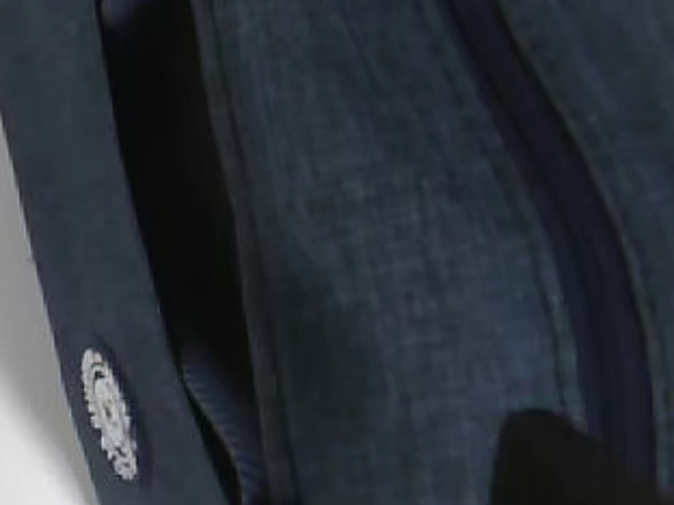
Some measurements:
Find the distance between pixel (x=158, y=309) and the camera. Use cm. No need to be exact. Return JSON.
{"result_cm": 18}
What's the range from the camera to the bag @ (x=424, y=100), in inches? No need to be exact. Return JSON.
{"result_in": 5}
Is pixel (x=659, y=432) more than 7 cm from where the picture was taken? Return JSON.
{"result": true}
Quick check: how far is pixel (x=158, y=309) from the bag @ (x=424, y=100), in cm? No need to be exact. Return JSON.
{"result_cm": 6}
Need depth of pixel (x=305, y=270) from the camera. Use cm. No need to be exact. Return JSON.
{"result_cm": 13}
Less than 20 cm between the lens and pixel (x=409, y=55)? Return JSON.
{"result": true}
